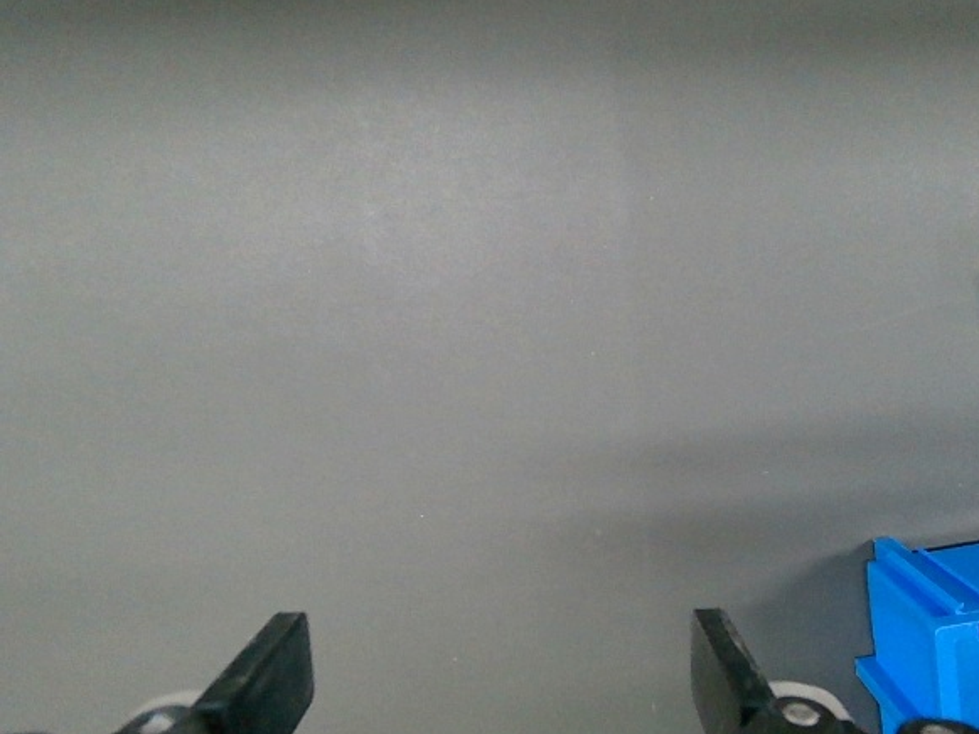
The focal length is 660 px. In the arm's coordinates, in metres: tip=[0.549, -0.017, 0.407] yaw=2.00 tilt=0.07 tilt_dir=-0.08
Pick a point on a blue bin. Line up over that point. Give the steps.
Blue bin: at (974, 620)
Where the gripper would land: (548, 411)
Error right in the picture ≈ 0.292 m
Error up in the picture ≈ -0.128 m
Picture right, in the arm's axes = (cos(yaw), sin(yaw)) = (cos(2.00), sin(2.00)) = (-0.416, 0.909)
Picture up, in the arm's axes = (-sin(yaw), cos(yaw)) = (-0.909, -0.416)
Move = error right * picture right + error up * picture up = 0.292 * (-0.416, 0.909) + (-0.128) * (-0.909, -0.416) = (-0.005, 0.319) m
Goal = tip + move = (0.549, -0.017) + (-0.005, 0.319) = (0.544, 0.302) m
Distance to move = sqrt((-0.005)^2 + 0.319^2) = 0.319 m
Lined up to begin with (within 0.02 m)? 0.319 >= 0.02, so no
